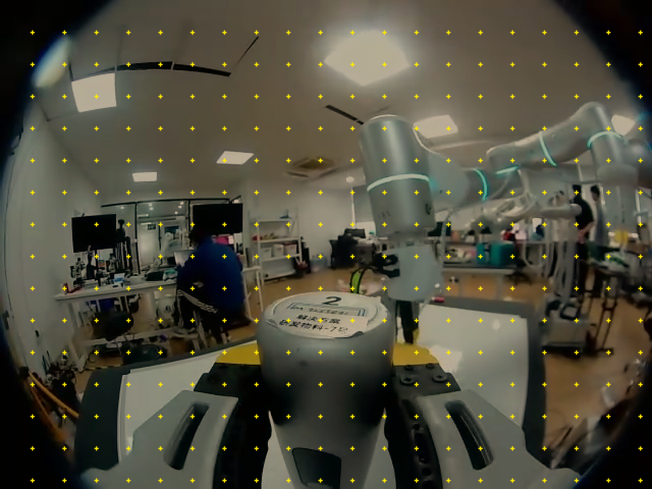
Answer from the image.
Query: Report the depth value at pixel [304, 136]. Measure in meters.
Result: Approximately 3.06 m.
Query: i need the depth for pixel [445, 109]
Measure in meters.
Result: 2.14 m, roughly.
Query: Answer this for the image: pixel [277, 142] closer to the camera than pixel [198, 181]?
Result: yep
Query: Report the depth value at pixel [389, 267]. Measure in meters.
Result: I'd estimate 0.28 m.
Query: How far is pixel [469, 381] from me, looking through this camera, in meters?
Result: Its depth is about 0.27 m.
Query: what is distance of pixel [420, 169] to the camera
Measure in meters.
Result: 0.27 m, roughly.
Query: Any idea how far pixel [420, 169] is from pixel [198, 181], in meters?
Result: I'd say 5.56 m.
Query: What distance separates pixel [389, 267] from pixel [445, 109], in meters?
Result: Somewhere around 3.07 m.
